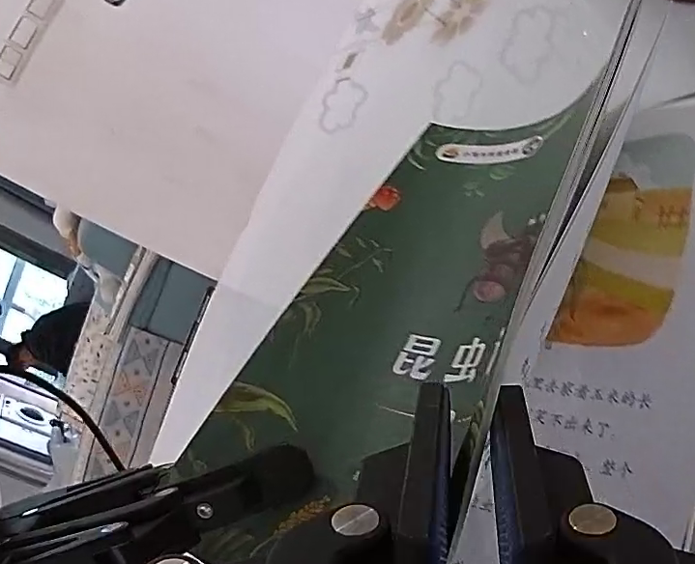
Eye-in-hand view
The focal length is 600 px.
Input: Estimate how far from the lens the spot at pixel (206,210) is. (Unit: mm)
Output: It's roughly 1553 mm from the lens.
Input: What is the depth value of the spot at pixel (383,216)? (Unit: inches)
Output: 9.7 in from the camera.
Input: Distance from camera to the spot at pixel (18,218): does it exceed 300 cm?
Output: Yes
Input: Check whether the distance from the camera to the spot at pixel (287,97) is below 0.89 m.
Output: No
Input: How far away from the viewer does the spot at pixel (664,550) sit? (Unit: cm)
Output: Around 6.5 cm.
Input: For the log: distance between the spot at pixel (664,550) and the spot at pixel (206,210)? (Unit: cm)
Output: About 156.3 cm apart.
